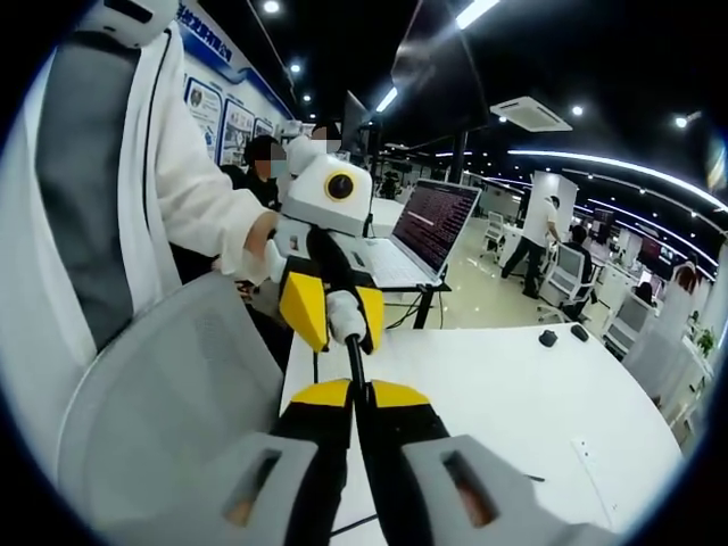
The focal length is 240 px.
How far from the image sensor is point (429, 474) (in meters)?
0.044

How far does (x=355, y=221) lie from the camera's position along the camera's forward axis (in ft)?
0.719

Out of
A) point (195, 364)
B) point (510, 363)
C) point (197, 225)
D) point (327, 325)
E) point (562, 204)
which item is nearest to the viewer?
point (327, 325)

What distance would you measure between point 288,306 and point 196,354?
0.673 feet

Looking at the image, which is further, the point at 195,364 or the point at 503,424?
the point at 503,424

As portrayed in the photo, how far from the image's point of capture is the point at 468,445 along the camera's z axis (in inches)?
2.08

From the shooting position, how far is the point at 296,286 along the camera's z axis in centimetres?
13.9

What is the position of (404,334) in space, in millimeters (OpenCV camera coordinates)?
(104, 154, 600)

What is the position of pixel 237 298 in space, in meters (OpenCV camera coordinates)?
(-0.204, 0.037, 0.346)

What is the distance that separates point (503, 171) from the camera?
482.8cm

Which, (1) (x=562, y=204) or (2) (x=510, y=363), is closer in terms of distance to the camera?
(2) (x=510, y=363)

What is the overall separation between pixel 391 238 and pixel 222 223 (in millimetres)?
628

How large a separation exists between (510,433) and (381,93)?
447.5 cm

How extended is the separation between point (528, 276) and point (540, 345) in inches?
119.60

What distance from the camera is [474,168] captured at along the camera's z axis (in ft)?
16.724

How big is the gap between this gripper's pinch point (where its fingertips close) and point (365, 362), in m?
0.387

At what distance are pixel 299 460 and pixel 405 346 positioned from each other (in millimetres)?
539

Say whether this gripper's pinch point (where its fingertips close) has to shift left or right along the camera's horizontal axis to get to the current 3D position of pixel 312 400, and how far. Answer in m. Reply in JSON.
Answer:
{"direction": "left", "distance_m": 0.025}

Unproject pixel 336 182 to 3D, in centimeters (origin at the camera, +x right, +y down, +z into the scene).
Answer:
(-2.5, -8.2, 20.0)

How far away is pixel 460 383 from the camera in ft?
1.489

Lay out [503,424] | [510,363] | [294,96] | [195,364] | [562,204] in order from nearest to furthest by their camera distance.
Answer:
[195,364]
[503,424]
[510,363]
[294,96]
[562,204]

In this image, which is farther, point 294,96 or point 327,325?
point 294,96

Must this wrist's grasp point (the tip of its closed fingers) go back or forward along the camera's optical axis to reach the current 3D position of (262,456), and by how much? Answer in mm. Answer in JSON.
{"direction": "back", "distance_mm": 78}

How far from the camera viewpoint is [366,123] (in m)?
1.394

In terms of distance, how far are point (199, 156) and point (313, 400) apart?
1.165 ft

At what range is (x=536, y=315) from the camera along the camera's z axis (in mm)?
2398

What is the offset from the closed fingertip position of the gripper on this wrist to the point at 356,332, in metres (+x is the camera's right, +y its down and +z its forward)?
(-0.008, -0.030, 0.003)
